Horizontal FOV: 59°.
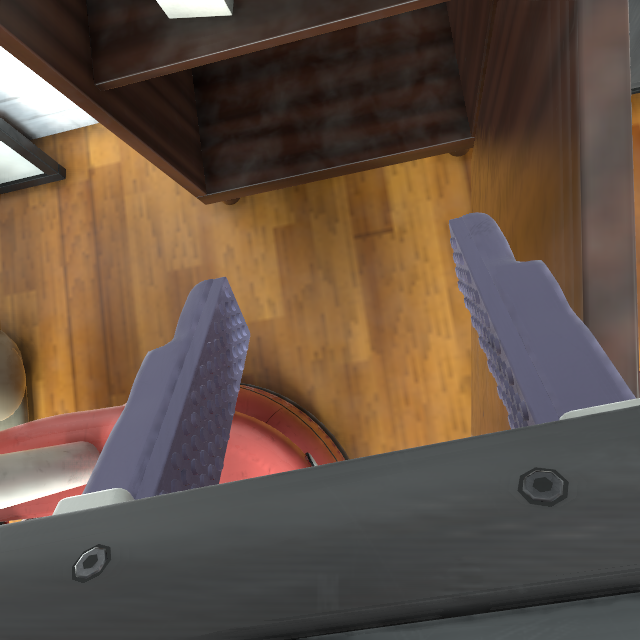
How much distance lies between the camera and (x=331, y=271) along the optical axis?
3.080ft

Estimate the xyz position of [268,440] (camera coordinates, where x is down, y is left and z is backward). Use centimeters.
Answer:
(13.9, 5.9, -65.4)

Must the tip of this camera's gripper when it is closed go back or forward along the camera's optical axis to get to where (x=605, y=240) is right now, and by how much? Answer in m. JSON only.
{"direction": "forward", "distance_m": 0.051}

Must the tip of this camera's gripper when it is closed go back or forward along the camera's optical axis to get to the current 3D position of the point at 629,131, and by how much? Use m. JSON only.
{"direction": "forward", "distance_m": 0.054}

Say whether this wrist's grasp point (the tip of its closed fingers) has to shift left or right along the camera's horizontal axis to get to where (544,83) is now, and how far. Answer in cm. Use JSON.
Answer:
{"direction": "right", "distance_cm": 10.4}

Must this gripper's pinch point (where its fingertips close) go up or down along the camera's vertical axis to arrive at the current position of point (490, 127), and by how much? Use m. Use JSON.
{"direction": "up", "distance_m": 0.178}

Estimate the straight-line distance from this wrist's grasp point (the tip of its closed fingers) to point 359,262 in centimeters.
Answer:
78.5

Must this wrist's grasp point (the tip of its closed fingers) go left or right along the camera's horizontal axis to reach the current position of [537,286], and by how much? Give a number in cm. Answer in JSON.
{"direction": "right", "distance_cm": 3.5}

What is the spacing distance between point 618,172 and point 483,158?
457 millimetres

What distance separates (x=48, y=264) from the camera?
104.5cm

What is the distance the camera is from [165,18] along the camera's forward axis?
596 millimetres

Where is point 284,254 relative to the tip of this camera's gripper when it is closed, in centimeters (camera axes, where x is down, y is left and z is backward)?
(-10.0, 6.6, -80.6)

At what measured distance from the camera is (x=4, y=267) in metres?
1.063

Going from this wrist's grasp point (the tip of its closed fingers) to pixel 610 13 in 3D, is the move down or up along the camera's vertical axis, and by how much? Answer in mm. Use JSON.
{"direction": "up", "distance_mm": 103}

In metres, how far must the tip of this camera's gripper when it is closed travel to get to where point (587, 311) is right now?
0.102

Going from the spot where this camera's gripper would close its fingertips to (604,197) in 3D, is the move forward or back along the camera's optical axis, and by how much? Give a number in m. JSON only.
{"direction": "forward", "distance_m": 0.053}

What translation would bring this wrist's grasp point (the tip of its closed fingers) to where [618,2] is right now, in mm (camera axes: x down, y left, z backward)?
(-107, -105, -59)

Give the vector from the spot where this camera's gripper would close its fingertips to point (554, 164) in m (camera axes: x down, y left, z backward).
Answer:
(-0.059, -0.099, -0.103)

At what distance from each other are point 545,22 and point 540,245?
10.8 cm

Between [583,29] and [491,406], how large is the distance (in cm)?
37.2
